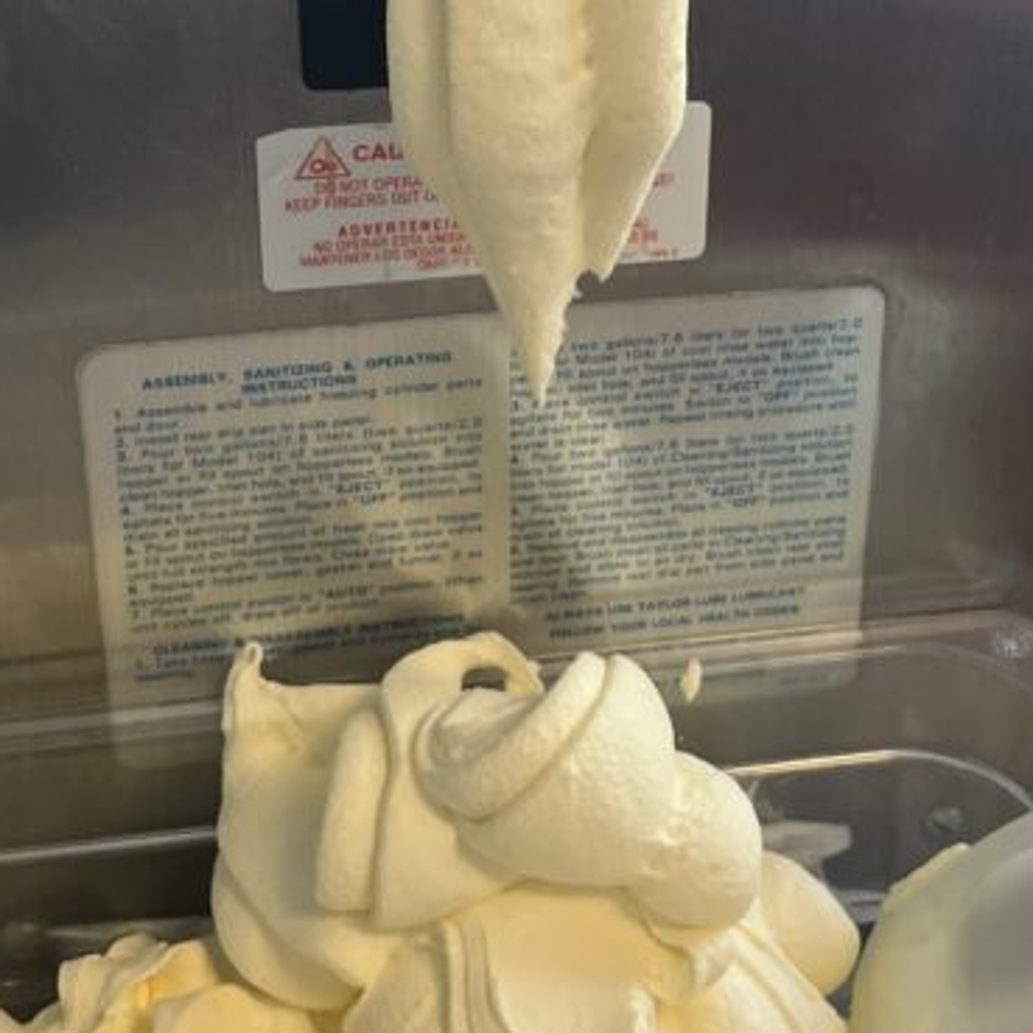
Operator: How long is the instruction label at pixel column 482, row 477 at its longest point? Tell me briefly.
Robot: About 7.4 inches.
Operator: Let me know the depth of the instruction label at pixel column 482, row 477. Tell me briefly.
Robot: 28.2 inches or so.
